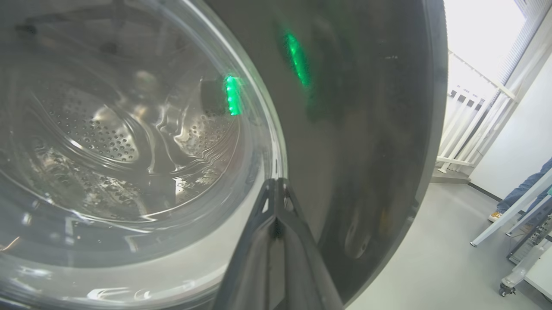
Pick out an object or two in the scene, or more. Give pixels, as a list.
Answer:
- holed steel drum (99,133)
- white railing (470,112)

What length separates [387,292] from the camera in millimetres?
714

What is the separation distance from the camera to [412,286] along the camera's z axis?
0.773 m

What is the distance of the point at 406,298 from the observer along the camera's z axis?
0.717 meters

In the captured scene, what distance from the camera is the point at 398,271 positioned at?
0.825 meters
